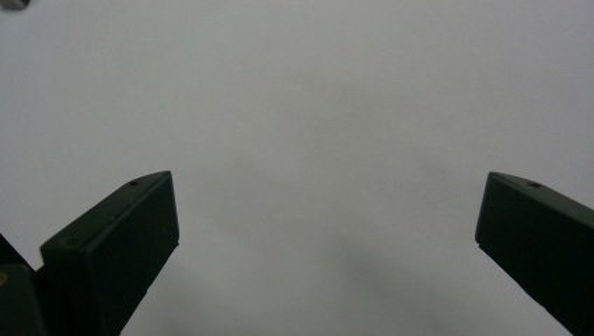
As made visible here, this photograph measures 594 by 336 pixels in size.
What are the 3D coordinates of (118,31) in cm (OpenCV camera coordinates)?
(-14.5, -11.1, 24.6)

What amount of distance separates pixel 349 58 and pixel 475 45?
83 mm

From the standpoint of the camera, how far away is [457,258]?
14.7 cm

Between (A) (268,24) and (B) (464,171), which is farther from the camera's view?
(A) (268,24)

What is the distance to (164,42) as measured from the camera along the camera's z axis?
0.768ft

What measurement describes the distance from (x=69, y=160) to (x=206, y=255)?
0.117 metres

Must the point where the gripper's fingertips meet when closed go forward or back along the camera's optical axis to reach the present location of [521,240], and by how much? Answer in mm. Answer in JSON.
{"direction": "back", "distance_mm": 37}

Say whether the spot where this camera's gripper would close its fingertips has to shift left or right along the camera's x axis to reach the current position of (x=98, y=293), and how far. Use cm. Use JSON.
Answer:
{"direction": "left", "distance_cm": 4.6}

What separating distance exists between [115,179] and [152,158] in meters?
0.025

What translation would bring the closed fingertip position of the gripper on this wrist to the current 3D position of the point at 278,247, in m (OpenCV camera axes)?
(-0.018, 0.035, 0.046)

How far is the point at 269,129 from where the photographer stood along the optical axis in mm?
188

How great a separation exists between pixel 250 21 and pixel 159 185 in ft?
0.633

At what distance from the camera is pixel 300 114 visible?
19.1 cm

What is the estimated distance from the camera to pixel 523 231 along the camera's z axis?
7.5 centimetres

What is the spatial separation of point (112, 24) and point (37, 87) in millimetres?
76

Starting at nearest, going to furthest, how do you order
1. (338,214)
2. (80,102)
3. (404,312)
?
(404,312) → (338,214) → (80,102)

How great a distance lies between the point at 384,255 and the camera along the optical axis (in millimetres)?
151

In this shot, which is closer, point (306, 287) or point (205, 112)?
point (306, 287)

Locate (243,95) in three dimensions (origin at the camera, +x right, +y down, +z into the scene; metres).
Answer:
(-0.035, -0.048, 0.202)

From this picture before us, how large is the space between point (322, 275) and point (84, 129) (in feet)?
0.601

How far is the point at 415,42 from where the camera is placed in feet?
0.675

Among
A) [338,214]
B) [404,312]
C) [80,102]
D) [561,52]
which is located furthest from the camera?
[80,102]

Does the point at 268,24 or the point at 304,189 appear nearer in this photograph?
the point at 304,189

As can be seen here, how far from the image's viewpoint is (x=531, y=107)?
6.94 inches

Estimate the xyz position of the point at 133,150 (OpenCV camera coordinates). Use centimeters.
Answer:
(-10.3, -1.1, 19.3)

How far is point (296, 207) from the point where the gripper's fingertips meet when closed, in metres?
0.056

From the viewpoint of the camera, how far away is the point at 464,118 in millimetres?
178
